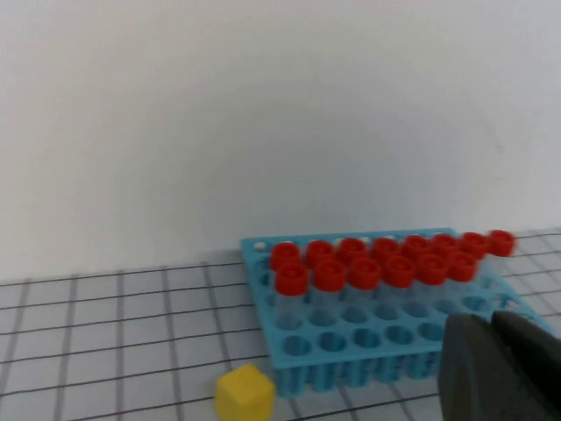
Compute the depth of the spot at (339, 386) in camera coordinates. A rough figure will do. 0.49 m
Is the spot at (418, 201) set back farther from the camera than the spot at (459, 348)? yes
Under 1 m from the camera, the spot at (445, 174)? yes
What's the camera depth reading for the spot at (345, 246)? A rough figure will do. 0.50 m
how far between the spot at (345, 246) and the spot at (350, 346)
A rough figure will do. 0.10 m
depth of the spot at (156, 267)
A rough figure will do. 0.65 m
